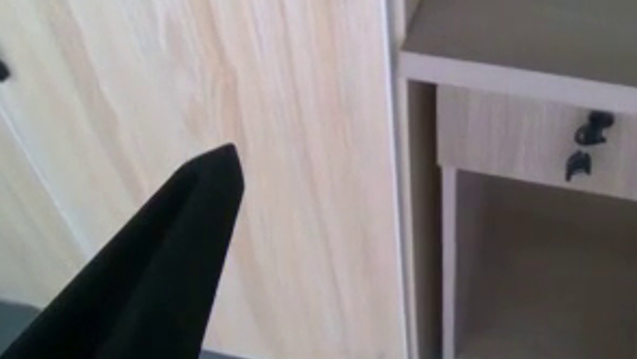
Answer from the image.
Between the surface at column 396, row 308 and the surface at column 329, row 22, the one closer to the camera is the surface at column 329, row 22.
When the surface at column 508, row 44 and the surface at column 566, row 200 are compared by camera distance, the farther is the surface at column 566, row 200.
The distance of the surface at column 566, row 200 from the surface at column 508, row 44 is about 619mm.
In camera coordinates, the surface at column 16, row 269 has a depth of 1095mm.
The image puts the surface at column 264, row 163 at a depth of 746mm.
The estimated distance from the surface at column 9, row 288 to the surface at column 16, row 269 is 76mm.
